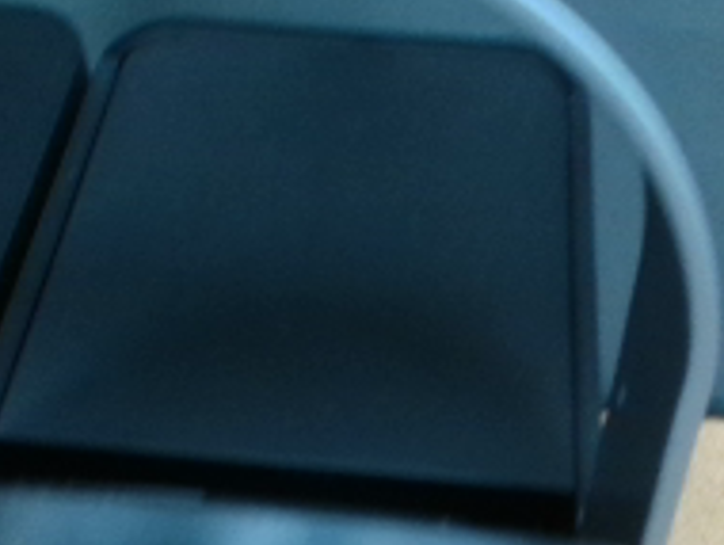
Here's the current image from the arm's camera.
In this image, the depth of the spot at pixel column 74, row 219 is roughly 9.9 inches.
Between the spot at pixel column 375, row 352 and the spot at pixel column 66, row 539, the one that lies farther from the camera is the spot at pixel column 375, row 352.
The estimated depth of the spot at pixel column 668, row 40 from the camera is 18.6 inches.
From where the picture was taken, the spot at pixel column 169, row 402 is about 8.8 inches away.
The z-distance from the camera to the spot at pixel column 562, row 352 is 9.2 inches.
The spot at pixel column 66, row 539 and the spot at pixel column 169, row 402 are 4.3 inches apart.
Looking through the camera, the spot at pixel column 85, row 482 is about 8.3 inches away.
